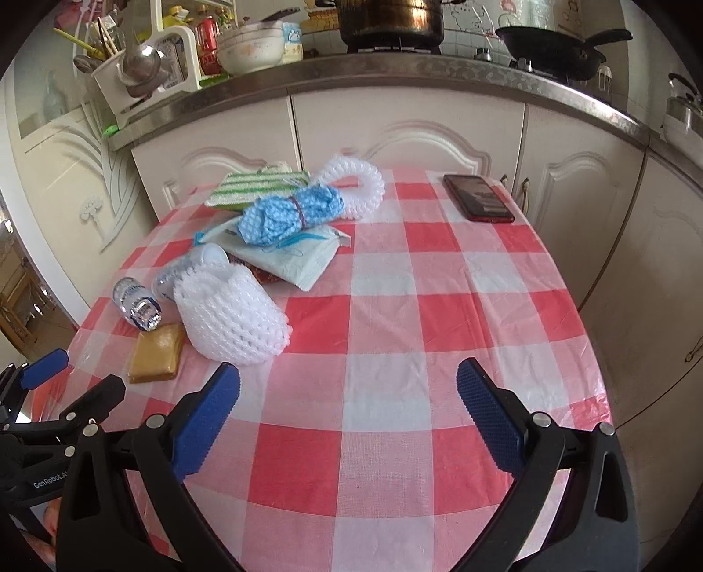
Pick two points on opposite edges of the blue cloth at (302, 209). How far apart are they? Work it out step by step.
Physical size ≈ 9.8 cm
Edge pixels: (238, 231), (341, 196)
Apparent size = √((341 - 238)² + (231 - 196)²) = 109 px
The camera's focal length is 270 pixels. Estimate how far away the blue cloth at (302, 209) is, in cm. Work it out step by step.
Distance = focal length × physical size / apparent size = 270 × 9.8 / 109 = 24.3 cm
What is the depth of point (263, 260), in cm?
23.1
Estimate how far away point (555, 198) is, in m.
0.432
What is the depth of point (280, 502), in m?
0.120
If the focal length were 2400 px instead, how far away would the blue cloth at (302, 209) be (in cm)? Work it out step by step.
Distance = focal length × physical size / apparent size = 2400 × 9.8 / 109 = 215.8 cm
